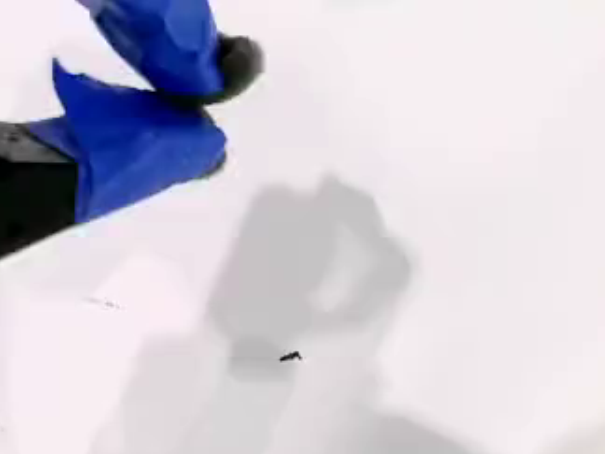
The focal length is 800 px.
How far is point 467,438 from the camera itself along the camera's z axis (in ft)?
0.483

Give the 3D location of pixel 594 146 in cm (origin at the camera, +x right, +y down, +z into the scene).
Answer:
(5.1, -1.6, 14.3)

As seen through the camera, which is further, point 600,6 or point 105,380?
point 105,380

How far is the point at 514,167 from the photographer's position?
0.495 feet

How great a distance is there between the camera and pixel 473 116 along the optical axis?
0.518 ft

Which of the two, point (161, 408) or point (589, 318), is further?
point (161, 408)

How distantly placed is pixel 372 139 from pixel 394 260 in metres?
0.030

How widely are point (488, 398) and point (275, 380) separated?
47 mm

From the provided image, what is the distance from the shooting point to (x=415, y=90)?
167 mm

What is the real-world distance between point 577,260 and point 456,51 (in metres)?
0.054

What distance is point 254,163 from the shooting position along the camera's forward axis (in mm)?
189

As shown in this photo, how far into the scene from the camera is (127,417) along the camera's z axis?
0.649 feet

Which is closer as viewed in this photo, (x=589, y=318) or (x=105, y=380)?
(x=589, y=318)

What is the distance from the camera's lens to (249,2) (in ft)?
0.662

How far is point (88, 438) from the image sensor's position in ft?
0.669

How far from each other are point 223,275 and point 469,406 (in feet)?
0.218

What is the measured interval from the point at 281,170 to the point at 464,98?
1.83 inches

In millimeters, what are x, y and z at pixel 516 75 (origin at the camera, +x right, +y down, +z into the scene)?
(41, -32, 155)

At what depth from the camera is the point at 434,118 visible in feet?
0.535

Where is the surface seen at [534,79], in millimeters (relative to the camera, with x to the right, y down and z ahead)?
(44, -31, 153)

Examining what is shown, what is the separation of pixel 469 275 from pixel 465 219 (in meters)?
0.012
